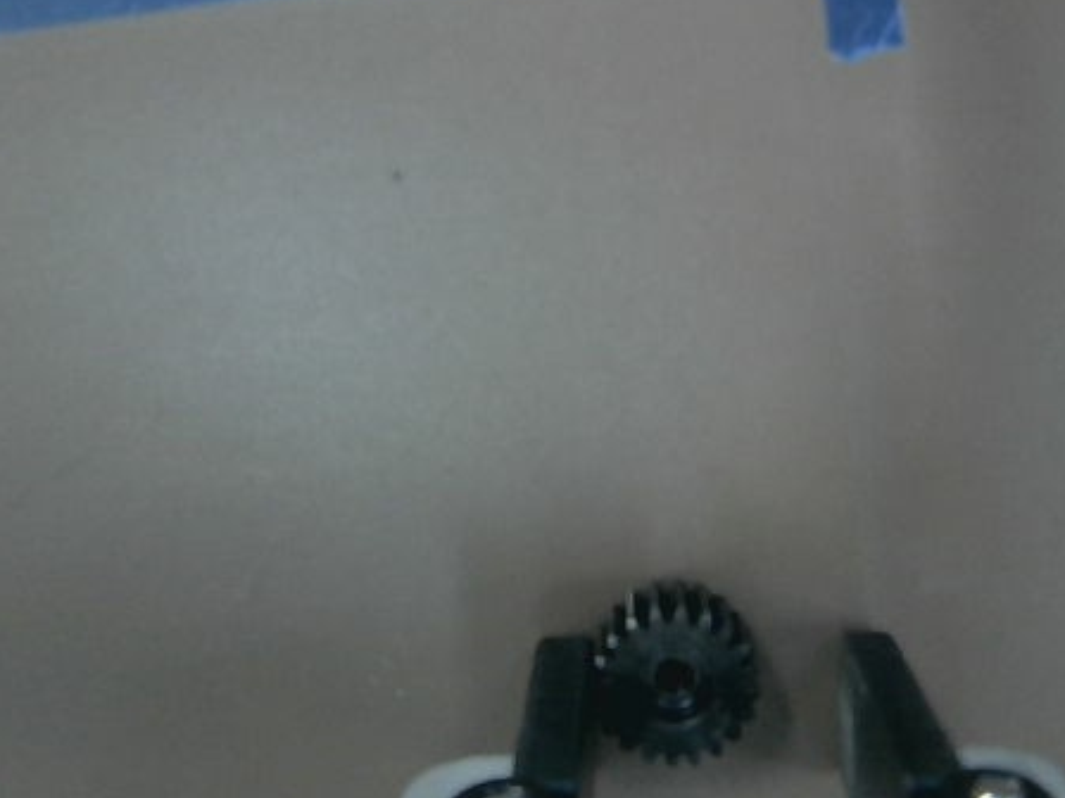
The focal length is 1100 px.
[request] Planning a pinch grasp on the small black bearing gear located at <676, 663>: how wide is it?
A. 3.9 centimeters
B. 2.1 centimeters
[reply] B.
